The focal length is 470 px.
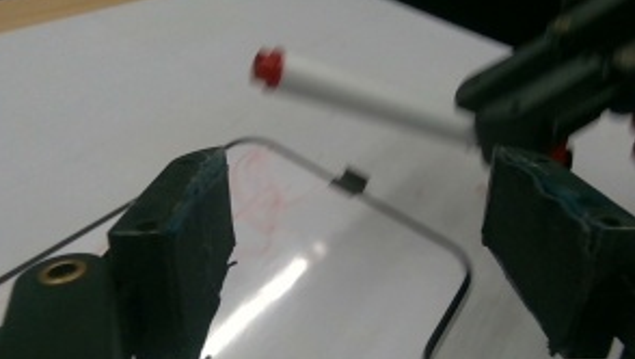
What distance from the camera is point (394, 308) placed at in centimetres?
21.3

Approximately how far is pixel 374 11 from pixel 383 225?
325mm

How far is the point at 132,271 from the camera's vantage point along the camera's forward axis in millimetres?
74

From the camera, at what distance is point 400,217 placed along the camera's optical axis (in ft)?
0.88

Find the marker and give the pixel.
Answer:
(353,87)

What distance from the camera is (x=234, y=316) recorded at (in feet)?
0.65

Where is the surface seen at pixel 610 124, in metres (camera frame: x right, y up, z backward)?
(0.252, 0.047, -0.396)

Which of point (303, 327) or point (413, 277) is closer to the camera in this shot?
point (303, 327)

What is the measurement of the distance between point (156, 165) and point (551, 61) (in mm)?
206

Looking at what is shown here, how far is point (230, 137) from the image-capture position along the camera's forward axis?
0.30 meters

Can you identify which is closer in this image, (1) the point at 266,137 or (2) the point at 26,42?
(1) the point at 266,137

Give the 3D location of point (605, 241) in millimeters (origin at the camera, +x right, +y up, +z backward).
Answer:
(45, -10, -71)

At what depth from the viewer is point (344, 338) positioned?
0.646 feet

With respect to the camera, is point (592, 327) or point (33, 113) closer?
point (592, 327)

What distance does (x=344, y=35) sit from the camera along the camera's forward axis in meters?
0.45

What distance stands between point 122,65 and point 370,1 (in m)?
0.29

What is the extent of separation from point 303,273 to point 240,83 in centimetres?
18.3

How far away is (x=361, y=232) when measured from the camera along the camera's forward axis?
0.814 feet
